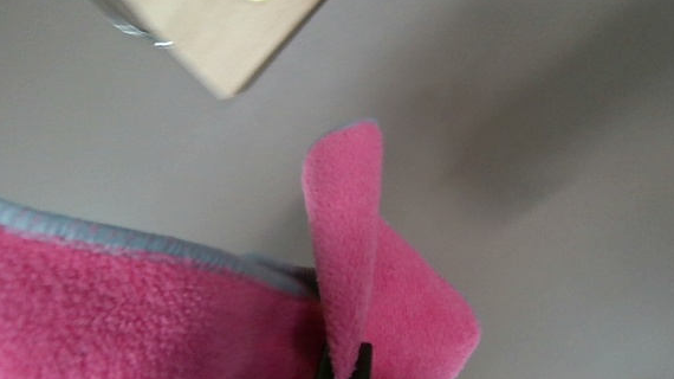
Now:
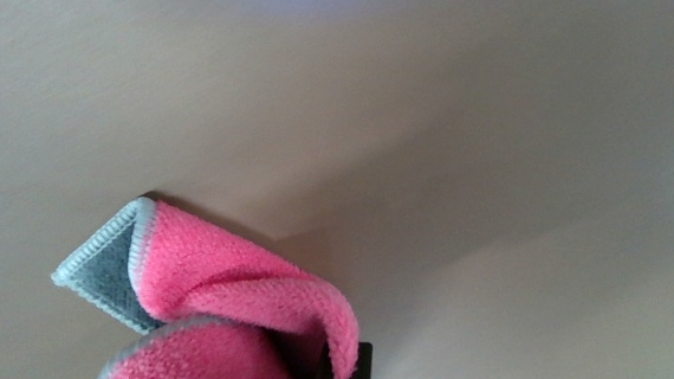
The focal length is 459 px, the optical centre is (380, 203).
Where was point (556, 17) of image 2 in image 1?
out of view
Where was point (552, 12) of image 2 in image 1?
out of view
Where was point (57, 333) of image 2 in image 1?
[421, 103]
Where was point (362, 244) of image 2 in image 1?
[572, 24]
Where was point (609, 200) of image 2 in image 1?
out of view
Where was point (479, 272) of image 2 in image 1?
[648, 34]
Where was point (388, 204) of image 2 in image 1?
out of view
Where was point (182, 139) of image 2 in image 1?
out of view
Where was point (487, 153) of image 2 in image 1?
out of view
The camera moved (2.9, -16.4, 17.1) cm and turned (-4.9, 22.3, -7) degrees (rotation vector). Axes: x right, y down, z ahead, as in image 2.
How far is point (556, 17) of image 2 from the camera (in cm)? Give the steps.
Match in image 1: out of view, so can't triangulate
Estimated depth ≈ 14.6 cm
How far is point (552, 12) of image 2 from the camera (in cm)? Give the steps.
Match in image 1: out of view, so can't triangulate
Estimated depth ≈ 14.5 cm
